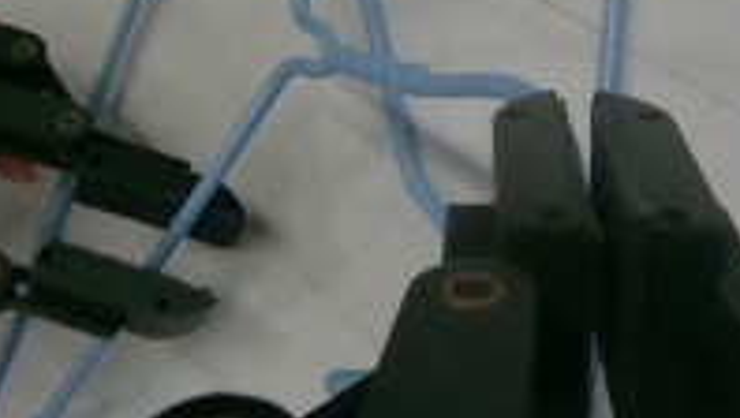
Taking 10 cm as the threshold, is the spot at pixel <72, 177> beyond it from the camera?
yes
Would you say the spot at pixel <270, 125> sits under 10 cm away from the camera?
no
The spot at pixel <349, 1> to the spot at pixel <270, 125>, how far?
roughly 4.1 cm
